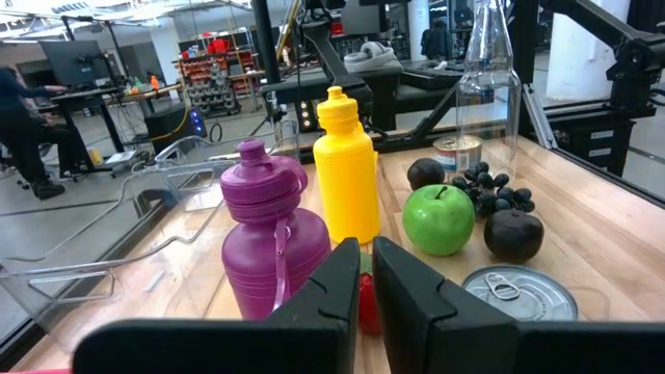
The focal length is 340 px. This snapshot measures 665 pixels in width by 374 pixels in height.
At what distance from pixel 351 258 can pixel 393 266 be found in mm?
11

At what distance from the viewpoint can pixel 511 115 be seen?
45.1cm

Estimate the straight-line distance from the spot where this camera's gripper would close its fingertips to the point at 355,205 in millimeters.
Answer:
305

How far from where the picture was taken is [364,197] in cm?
41.4

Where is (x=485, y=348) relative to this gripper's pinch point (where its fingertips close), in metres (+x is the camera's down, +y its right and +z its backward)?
(0.001, 0.009, 0.067)

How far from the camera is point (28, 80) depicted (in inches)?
146.16

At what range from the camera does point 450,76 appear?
3.333ft

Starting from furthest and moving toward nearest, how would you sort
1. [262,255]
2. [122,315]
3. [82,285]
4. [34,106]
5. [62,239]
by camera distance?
[34,106]
[62,239]
[82,285]
[122,315]
[262,255]

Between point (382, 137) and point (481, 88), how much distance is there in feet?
1.19

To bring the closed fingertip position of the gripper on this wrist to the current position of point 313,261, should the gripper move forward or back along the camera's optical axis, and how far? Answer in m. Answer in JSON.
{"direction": "forward", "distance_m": 0.095}

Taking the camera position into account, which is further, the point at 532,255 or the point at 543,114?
the point at 543,114

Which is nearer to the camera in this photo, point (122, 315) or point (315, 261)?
point (315, 261)

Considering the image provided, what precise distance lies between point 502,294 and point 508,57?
1.041 ft

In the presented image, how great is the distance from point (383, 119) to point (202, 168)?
64.0cm

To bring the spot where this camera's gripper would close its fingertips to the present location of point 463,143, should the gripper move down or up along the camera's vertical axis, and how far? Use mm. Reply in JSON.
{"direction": "up", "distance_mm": 86}

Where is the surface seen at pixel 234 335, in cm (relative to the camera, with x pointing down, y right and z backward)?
(1.5, -1.1, -3.5)

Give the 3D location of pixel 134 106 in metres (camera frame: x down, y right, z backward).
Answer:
(-1.261, -3.026, -5.029)

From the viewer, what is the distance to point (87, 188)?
385.5cm

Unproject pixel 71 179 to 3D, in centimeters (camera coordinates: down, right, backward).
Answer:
(-13.9, -336.6, -424.0)

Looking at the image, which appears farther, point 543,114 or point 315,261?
point 543,114

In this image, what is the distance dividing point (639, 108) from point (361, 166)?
721 mm

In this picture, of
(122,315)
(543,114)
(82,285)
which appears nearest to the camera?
(122,315)

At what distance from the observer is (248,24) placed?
4746 millimetres

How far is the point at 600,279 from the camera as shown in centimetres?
31.9

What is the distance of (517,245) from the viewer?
0.34 metres

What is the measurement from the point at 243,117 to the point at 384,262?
211.43 inches

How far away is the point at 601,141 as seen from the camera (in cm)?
73.7
